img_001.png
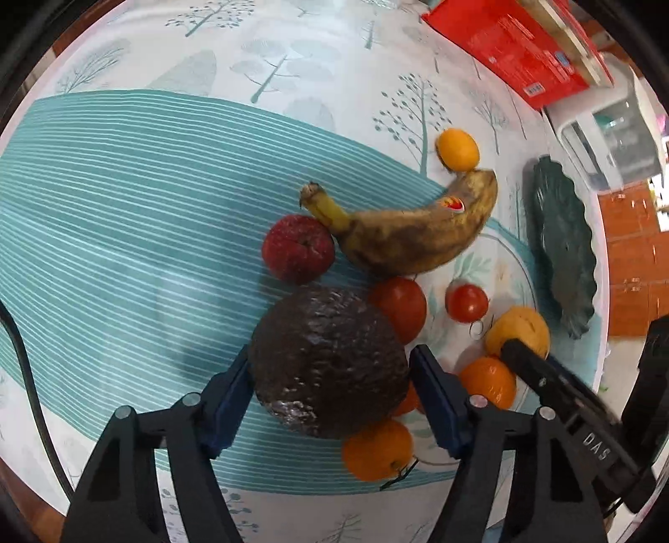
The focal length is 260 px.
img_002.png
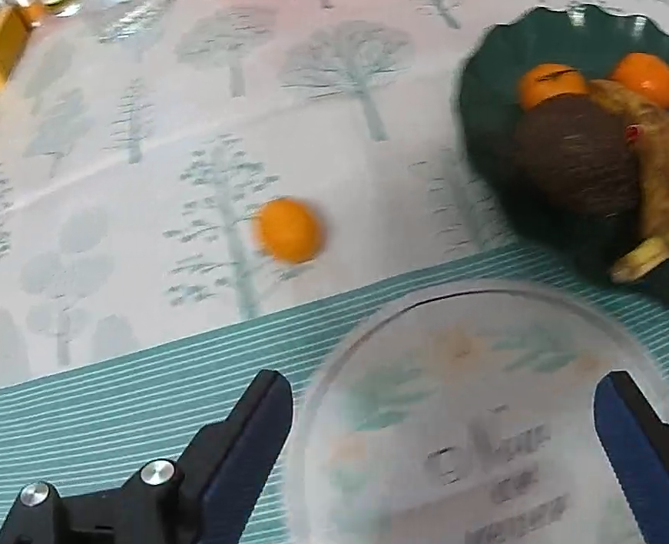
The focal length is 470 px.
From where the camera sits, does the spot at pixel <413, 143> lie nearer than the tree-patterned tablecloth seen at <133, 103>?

yep

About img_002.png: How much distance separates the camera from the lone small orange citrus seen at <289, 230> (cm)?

approximately 23.4 centimeters

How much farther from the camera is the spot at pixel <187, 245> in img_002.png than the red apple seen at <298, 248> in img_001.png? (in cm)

16.3 centimeters

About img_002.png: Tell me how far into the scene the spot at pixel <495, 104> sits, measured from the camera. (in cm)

approximately 26.3 centimeters

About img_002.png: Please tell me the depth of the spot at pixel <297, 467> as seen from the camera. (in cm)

approximately 21.2 centimeters

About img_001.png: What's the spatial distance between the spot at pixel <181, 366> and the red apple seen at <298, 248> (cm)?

approximately 8.4 centimeters

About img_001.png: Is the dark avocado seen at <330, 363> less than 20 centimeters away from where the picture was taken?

yep

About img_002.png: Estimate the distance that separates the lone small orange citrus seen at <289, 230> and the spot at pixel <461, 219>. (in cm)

approximately 9.4 centimeters

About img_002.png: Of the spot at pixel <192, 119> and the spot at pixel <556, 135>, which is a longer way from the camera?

the spot at pixel <192, 119>

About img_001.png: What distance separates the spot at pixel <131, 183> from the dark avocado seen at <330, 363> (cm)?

approximately 14.2 centimeters

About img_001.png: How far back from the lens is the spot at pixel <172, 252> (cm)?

approximately 11.1 centimeters

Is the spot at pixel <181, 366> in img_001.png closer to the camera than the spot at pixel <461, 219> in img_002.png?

yep

